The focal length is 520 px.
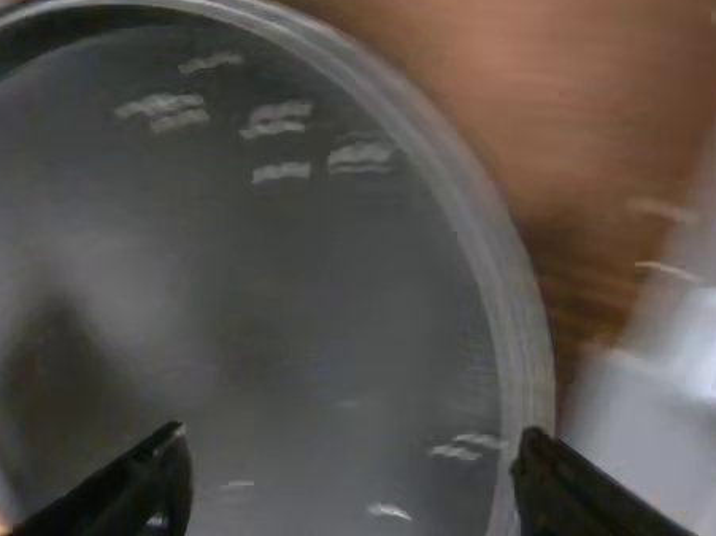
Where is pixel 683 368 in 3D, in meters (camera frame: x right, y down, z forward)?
(0.128, 0.040, 0.204)

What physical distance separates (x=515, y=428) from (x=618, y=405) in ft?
0.14

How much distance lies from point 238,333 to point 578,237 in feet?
0.51

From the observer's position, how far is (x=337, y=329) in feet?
0.76

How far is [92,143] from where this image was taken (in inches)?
9.68

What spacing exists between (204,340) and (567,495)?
0.20 meters

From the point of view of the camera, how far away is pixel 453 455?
0.23m

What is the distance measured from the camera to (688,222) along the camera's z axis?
0.20 metres

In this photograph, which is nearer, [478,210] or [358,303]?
[478,210]

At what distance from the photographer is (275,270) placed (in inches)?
9.17

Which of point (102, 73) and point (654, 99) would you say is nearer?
point (654, 99)

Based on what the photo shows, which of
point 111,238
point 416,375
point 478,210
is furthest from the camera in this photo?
point 111,238

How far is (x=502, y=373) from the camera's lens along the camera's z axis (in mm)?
215

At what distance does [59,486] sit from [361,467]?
0.17 metres

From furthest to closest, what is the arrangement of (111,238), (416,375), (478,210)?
(111,238) → (416,375) → (478,210)

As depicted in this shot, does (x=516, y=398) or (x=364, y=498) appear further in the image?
(x=364, y=498)

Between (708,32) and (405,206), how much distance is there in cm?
13.2

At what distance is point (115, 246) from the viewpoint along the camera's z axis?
0.818 ft

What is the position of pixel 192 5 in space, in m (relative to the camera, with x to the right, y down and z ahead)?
(-0.069, -0.110, 0.212)

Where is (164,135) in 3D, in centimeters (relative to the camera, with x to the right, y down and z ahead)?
(-9.0, -6.2, 23.8)

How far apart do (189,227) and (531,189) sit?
6.02 inches

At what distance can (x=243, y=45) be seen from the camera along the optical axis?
0.725 feet

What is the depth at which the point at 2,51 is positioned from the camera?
240 mm
